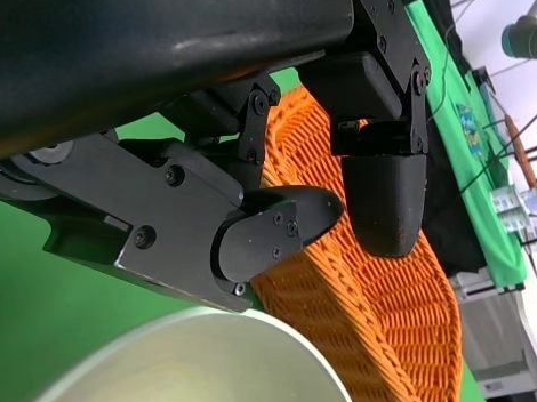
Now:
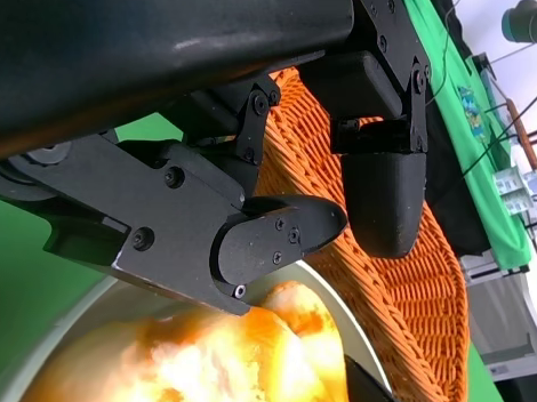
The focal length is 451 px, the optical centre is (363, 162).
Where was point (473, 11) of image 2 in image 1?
[473, 27]
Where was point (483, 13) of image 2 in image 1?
[484, 28]
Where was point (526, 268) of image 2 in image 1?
[521, 286]
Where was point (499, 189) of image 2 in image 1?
[496, 206]
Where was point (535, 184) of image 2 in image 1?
[531, 203]
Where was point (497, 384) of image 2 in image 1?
[491, 401]
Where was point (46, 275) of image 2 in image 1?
[46, 320]
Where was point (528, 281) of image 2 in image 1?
[523, 299]
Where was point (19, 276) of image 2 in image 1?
[21, 323]
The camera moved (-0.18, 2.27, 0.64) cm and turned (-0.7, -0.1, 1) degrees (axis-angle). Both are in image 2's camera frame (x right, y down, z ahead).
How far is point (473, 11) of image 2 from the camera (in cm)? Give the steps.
In image 1: (473, 27)
Lens distortion: small
Corrected for the turn = (473, 27) rotated by (0.7, 0.1, -1) degrees = (472, 19)
Parallax in y = 19 - 11 = 8 px, too small to triangulate
Estimated depth ≈ 177.1 cm
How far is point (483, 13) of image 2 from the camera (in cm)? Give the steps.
In image 1: (484, 28)
Lens distortion: small
Corrected for the turn = (484, 28) rotated by (0.7, 0.1, -1) degrees = (483, 20)
Parallax in y = 20 - 13 = 7 px, too small to triangulate
Estimated depth ≈ 176.8 cm
